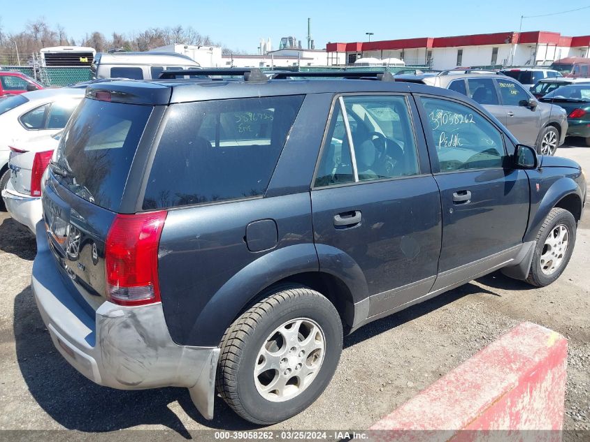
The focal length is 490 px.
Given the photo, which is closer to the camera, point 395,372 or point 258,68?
point 258,68

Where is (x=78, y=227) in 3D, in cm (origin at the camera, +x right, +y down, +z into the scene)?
(-110, 4, 248)

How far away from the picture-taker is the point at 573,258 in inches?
212

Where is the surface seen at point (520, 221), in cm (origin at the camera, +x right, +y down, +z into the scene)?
(184, 1, 400)

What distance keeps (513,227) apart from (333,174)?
1918 millimetres

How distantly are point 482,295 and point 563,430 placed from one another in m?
1.78

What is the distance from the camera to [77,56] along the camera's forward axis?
21102mm

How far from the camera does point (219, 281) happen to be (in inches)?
94.2

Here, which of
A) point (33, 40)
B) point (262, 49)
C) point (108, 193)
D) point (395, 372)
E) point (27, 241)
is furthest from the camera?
point (33, 40)

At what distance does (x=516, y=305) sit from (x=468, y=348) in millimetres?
960

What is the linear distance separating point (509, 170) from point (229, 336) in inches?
103

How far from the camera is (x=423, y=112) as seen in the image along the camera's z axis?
3360mm

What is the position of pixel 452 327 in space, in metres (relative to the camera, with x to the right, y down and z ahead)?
(1.26, 0.85, 3.92)

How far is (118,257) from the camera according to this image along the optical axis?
2.21 meters

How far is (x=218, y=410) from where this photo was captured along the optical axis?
2924 millimetres

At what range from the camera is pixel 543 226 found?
14.0ft

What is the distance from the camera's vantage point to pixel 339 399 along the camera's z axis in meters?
3.04

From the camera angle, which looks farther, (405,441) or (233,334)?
(233,334)

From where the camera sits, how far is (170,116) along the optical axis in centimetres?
234

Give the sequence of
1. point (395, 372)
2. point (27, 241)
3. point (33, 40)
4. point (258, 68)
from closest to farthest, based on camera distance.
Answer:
point (258, 68) → point (395, 372) → point (27, 241) → point (33, 40)

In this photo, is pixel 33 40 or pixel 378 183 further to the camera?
pixel 33 40

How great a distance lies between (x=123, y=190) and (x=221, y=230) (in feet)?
1.62

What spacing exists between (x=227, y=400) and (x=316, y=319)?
2.12 feet
